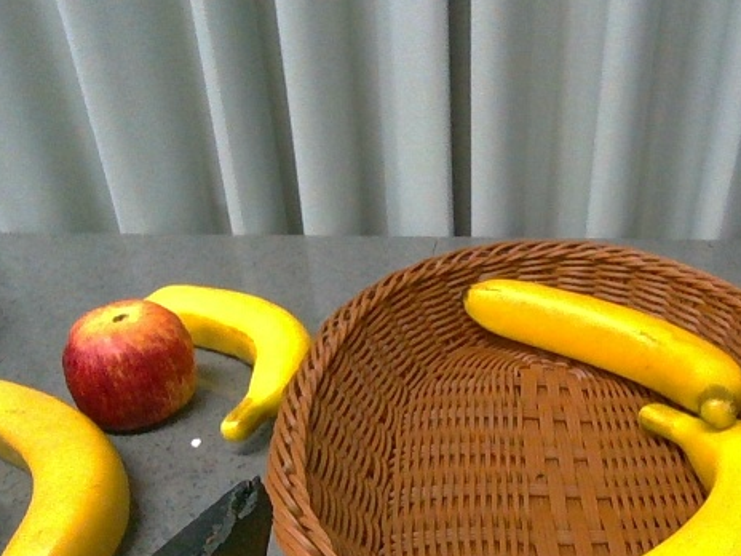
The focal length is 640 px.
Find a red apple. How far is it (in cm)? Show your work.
Pixel: (130, 357)
Opposite edges: (114, 302), (145, 427)
Span in pixels = sqrt((145 - 114)**2 + (427 - 302)**2) = 129 px
Physical span ~ 7.5 cm
Depth = focal length * physical span / span in pixels = 640 * 7.5 / 129 = 37.2 cm
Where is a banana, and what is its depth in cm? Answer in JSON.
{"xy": [66, 539], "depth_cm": 25.9}
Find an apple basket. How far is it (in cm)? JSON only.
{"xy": [463, 476], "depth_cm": 32.1}
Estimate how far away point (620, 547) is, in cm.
28.0
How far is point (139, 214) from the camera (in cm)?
64.4
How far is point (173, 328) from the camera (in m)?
0.372
